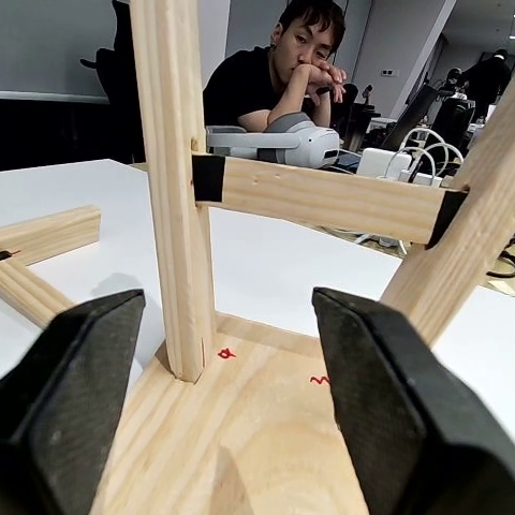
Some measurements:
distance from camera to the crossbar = 5.7 inches
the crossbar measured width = 0.9 inches
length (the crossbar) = 4.5 inches
